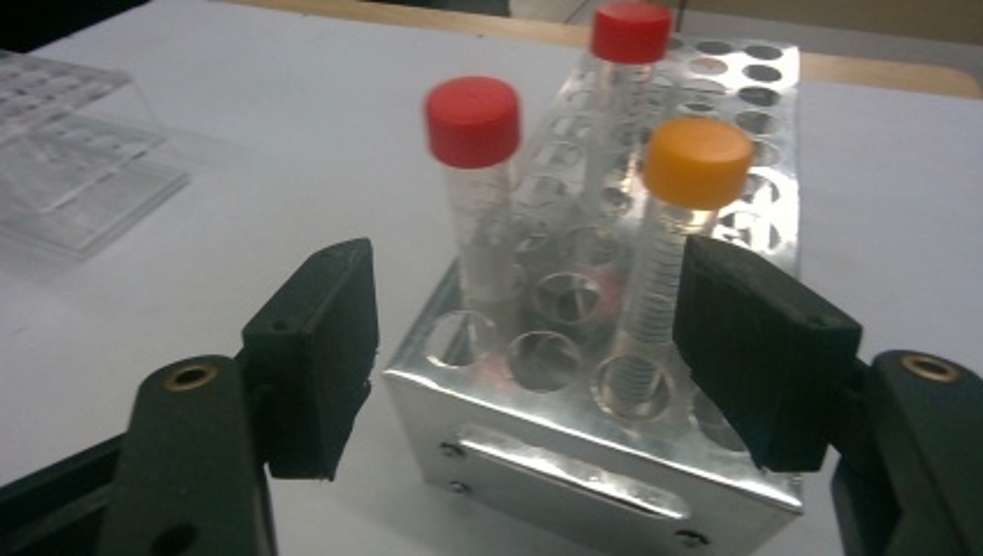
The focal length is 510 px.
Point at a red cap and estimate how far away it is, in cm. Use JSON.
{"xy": [471, 103], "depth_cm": 10.5}
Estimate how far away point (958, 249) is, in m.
0.26
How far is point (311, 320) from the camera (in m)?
0.07
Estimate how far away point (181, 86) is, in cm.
41.9
